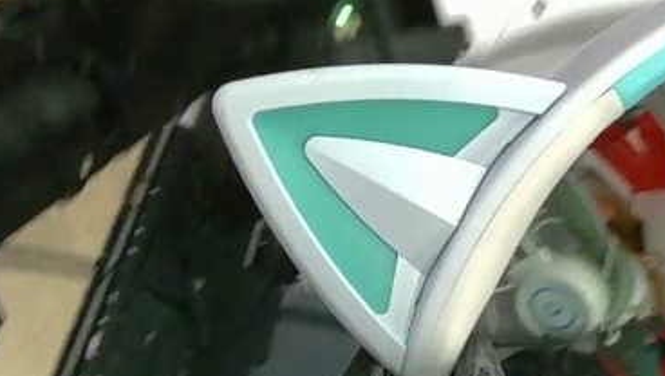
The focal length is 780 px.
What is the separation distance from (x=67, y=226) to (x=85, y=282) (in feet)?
0.12

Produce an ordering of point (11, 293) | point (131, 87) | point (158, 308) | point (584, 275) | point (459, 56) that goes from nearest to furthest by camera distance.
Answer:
point (131, 87) → point (459, 56) → point (11, 293) → point (158, 308) → point (584, 275)

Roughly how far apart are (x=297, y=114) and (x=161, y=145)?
47.1 cm

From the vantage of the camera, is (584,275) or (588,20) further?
(584,275)

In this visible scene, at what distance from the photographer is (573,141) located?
0.375 ft

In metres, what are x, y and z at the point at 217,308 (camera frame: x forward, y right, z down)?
(0.562, -0.077, 0.084)

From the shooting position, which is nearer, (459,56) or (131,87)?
(131,87)

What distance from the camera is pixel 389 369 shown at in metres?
0.12

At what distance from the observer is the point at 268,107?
0.12 metres

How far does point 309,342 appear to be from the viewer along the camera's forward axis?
624mm

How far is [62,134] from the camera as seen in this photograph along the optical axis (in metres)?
0.23

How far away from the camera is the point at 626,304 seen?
817mm

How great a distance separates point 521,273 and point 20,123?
64.2cm

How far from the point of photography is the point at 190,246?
1.849ft

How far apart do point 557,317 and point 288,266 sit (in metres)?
0.32

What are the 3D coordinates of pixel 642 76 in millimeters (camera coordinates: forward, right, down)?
(112, 47, -17)

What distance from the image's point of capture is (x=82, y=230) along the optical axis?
52.3cm
